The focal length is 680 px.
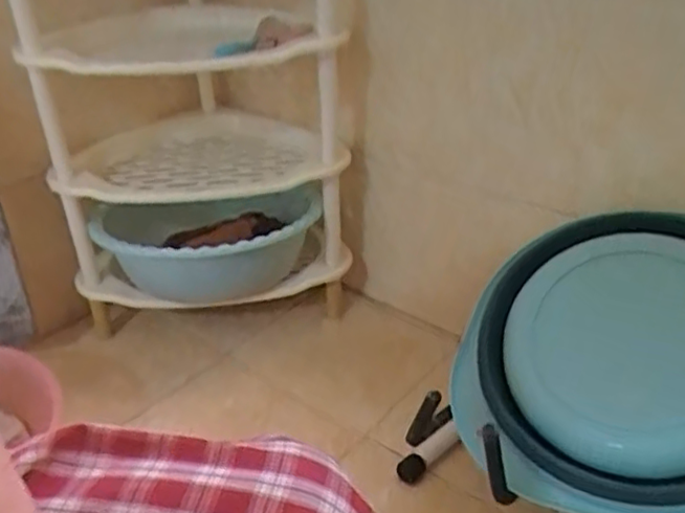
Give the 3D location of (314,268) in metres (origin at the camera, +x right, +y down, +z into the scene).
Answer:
(-0.047, 0.021, 1.166)

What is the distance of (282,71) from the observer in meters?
1.107

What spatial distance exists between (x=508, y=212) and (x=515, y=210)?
0.012m

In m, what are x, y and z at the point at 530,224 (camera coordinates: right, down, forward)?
(0.279, -0.047, 1.013)

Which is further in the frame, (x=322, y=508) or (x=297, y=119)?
(x=297, y=119)

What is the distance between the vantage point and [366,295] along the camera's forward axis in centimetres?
127.1

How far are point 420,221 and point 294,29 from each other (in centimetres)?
37.3

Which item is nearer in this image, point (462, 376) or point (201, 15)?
point (462, 376)

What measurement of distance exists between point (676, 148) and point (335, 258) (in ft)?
1.802

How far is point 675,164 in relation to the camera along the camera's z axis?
2.763ft

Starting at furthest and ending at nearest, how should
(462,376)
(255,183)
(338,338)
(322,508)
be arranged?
1. (338,338)
2. (255,183)
3. (462,376)
4. (322,508)

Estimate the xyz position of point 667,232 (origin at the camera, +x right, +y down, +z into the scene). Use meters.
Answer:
(0.375, -0.027, 0.787)

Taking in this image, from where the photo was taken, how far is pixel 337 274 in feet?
3.787

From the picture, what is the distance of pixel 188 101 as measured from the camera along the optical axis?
4.089 feet

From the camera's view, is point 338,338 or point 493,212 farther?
point 338,338

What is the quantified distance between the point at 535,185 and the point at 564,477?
0.408 m

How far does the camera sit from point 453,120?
0.997 metres

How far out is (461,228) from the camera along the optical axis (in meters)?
1.115

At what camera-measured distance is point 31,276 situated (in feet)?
3.664

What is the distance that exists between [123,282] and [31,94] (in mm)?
320

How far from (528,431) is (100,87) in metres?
0.909

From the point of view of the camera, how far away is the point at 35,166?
40.78 inches

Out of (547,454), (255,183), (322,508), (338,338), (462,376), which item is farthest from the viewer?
(338,338)
